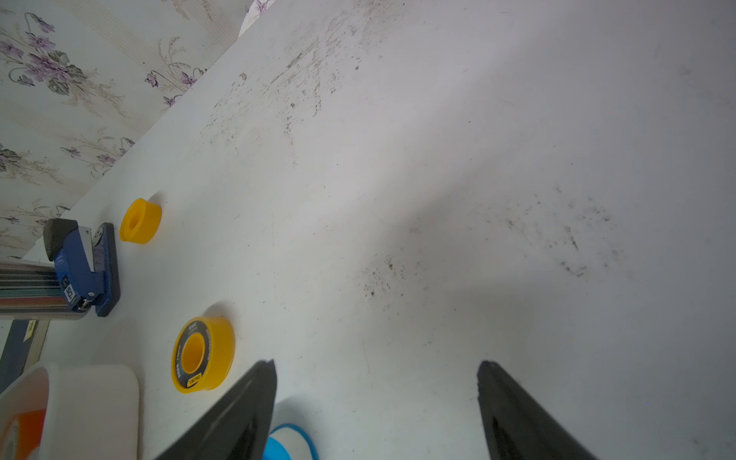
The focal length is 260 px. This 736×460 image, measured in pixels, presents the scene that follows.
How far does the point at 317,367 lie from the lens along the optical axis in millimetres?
181

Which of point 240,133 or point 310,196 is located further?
point 240,133

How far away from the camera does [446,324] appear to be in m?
0.153

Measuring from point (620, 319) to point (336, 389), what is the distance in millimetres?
160

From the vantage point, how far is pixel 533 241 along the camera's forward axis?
0.146 m

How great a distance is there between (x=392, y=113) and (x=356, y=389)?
19.6 cm

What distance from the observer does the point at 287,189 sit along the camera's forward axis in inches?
9.79

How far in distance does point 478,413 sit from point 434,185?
12.8cm

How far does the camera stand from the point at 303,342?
192mm

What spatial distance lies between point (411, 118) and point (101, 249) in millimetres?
467

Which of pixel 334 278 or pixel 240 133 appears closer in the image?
pixel 334 278

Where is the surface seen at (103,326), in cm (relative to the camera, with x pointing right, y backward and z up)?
(-33.9, -32.8, -11.6)

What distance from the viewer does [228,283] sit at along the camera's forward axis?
0.809 feet

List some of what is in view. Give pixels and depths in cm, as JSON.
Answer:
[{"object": "storage box", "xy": [91, 409], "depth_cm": 21.6}]

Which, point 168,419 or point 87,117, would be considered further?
point 87,117

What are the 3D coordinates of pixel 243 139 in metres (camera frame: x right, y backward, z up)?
(-0.151, -0.309, 0.099)

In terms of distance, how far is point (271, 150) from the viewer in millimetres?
278

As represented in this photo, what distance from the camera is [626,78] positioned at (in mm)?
149
